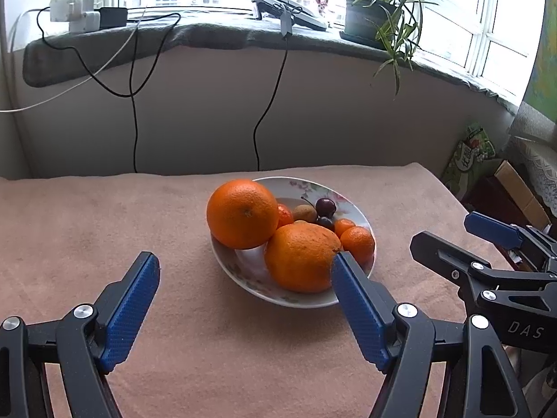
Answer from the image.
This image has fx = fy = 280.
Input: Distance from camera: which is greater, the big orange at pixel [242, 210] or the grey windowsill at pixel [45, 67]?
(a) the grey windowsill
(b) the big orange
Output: (a)
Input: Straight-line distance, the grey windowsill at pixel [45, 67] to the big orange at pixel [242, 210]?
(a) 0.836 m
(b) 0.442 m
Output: (b)
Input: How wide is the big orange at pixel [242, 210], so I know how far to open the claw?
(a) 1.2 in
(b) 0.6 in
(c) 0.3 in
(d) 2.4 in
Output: (d)
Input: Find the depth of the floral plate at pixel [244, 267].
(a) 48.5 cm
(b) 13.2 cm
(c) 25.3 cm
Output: (c)
